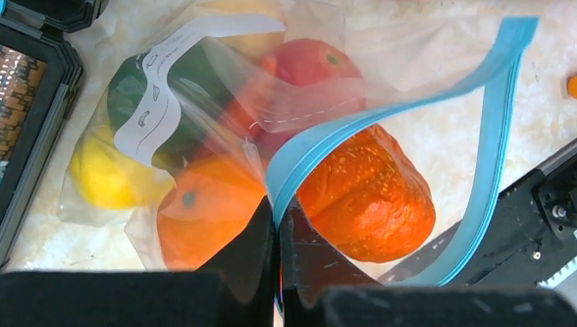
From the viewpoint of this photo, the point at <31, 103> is 26.9cm away.
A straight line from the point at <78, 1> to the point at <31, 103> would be 7.3cm long.
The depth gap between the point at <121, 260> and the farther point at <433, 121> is 7.3cm.
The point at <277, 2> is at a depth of 35.8cm.
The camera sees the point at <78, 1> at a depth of 26.3cm.
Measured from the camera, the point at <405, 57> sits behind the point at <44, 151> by 11.2cm.
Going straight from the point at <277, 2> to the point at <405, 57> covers 13.3cm.
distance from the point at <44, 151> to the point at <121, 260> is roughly 11.0cm
